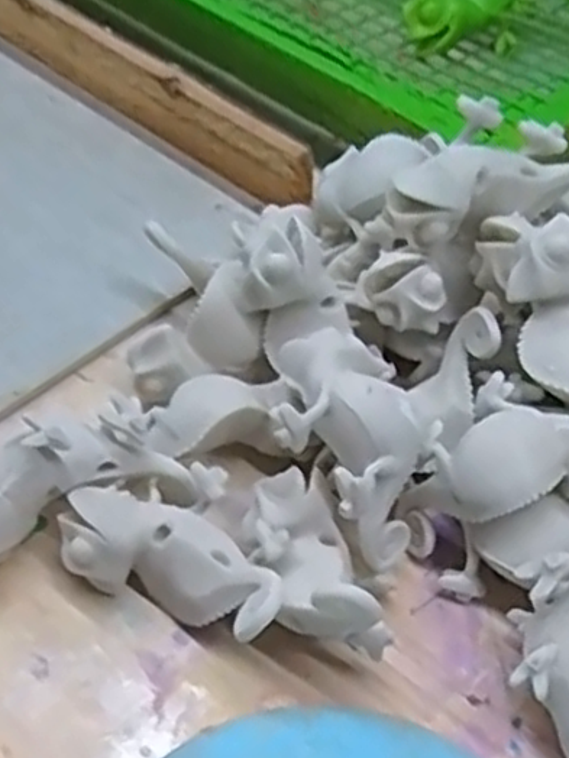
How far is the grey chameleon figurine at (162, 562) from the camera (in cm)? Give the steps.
Edges: (59, 515), (280, 605)
True size ≈ 9.3 cm
Apparent size = sqrt((280 - 59)^2 + (605 - 515)^2) = 239 px
Focal length ≈ 930 px
Distance from the camera = focal length * true size / apparent size = 930 * 9.3 / 239 = 36.2 cm
